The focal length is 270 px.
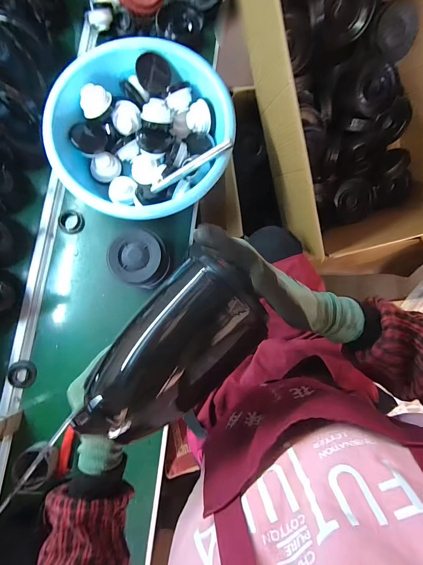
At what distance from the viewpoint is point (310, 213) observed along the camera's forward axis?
1.913 ft

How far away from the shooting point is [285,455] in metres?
0.244

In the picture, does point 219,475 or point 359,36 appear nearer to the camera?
point 219,475

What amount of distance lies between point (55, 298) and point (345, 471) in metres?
0.664

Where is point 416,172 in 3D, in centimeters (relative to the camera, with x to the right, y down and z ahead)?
(60.5, -32.5, 80.8)

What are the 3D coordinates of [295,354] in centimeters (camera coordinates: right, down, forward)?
(15.4, 13.3, 50.2)

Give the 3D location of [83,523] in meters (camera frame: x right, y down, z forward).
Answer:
(-0.132, 0.250, 0.283)

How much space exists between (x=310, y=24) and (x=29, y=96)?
27.00 inches

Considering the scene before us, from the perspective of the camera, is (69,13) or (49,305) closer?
(49,305)

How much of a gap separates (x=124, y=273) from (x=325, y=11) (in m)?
0.754

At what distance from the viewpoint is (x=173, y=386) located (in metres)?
0.311

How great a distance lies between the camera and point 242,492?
234 mm

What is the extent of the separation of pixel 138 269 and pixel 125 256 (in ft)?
0.126

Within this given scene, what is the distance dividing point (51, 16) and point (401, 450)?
3.724ft

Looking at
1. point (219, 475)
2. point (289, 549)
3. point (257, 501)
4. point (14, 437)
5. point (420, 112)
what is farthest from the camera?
point (420, 112)

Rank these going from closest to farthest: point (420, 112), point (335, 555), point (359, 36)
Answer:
1. point (335, 555)
2. point (359, 36)
3. point (420, 112)

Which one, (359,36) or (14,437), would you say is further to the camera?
(359,36)

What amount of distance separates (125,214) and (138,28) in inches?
22.25

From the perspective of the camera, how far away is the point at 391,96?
0.721m

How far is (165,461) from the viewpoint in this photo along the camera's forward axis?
2.076 ft

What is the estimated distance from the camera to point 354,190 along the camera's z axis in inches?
31.68

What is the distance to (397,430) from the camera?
0.827ft

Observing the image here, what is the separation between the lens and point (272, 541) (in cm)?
19.8
